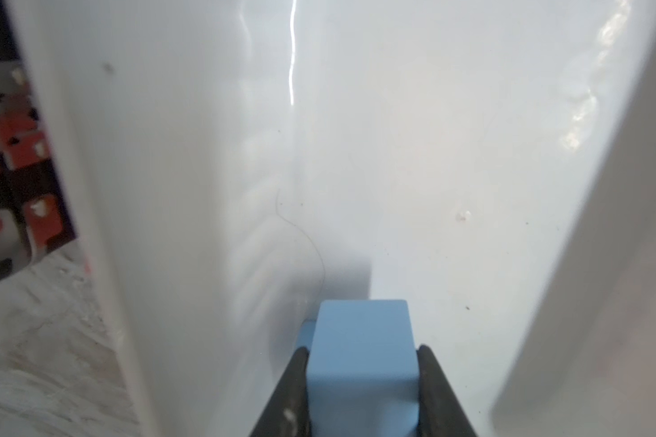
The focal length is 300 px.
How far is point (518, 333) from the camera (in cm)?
13.0
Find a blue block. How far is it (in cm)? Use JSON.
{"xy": [361, 368], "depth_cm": 7.4}
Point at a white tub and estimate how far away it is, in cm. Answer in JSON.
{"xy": [400, 106], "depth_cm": 9.6}
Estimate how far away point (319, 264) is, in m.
0.124
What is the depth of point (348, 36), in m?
0.089
